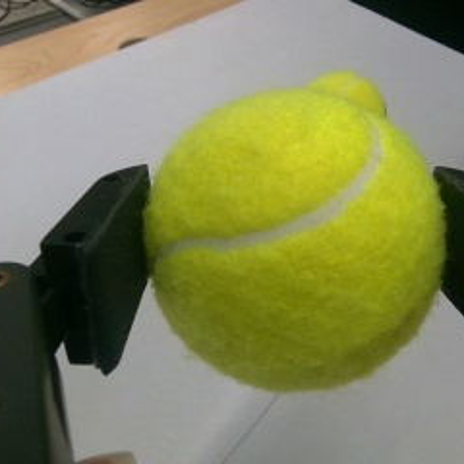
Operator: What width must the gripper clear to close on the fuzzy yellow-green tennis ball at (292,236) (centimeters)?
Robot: roughly 6 cm
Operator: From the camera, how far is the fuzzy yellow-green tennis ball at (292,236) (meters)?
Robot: About 0.08 m.
